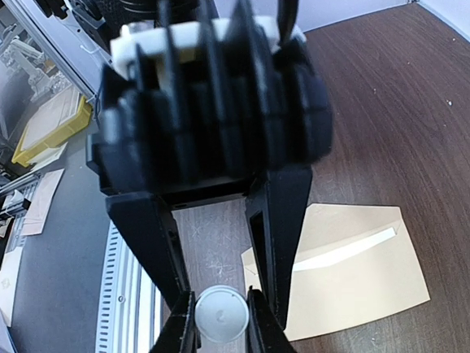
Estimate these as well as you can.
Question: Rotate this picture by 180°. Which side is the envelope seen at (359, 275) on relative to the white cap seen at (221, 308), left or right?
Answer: left

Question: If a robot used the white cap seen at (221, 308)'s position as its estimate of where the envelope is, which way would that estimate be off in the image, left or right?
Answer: left

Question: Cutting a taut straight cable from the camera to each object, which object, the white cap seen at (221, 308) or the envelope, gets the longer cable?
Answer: the envelope

